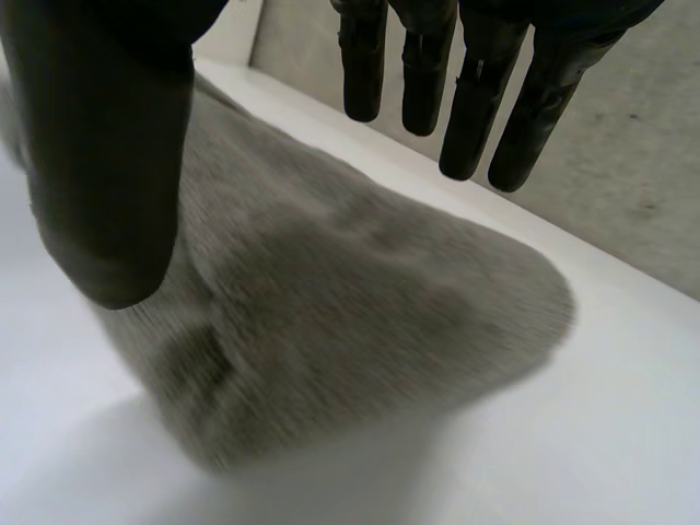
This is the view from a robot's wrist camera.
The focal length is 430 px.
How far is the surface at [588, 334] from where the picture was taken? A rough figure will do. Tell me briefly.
34 cm.

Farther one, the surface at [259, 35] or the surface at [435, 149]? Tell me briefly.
The surface at [259, 35] is further.

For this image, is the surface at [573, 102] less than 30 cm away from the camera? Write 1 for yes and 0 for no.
0

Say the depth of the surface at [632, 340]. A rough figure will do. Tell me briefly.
Somewhere near 35 cm.

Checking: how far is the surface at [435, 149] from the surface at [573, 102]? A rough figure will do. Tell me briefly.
About 21 cm apart.

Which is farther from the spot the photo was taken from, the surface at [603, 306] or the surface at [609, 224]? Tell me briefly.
The surface at [609, 224] is deeper.

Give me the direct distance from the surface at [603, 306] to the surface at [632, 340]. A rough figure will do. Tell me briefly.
5 cm or so.

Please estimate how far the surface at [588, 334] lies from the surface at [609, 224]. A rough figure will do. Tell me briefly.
Approximately 32 cm.

